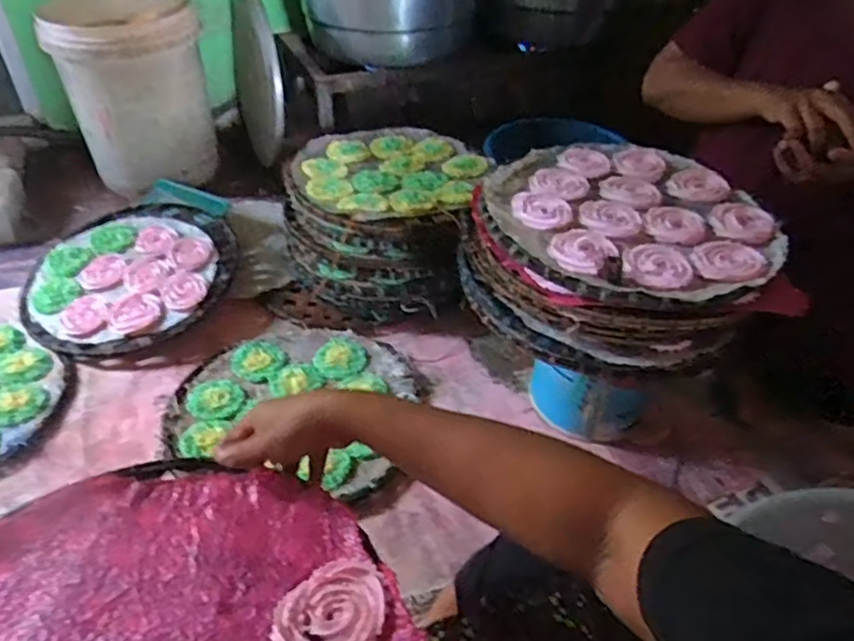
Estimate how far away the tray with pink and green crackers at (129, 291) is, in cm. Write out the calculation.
Edges: (27, 332), (231, 229)
True size ≈ 40.8 cm
Apparent size = √((231 - 27)² + (332 - 229)²) = 229 px
Focal length ≈ 640 px
Distance from the camera = focal length · true size / apparent size = 640 · 40.8 / 229 = 114.0 cm
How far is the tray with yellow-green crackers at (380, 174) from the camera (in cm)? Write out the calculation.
Edges: (294, 180), (493, 164)
True size ≈ 36.1 cm
Apparent size = √((493 - 294)² + (180 - 164)²) = 200 px
Distance from the camera = focal length · true size / apparent size = 640 · 36.1 / 200 = 115.5 cm
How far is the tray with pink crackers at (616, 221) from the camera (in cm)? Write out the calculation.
Edges: (483, 198), (788, 241)
True size ≈ 38.6 cm
Apparent size = √((788 - 483)² + (241 - 198)²) = 308 px
Distance from the camera = focal length · true size / apparent size = 640 · 38.6 / 308 = 80.2 cm
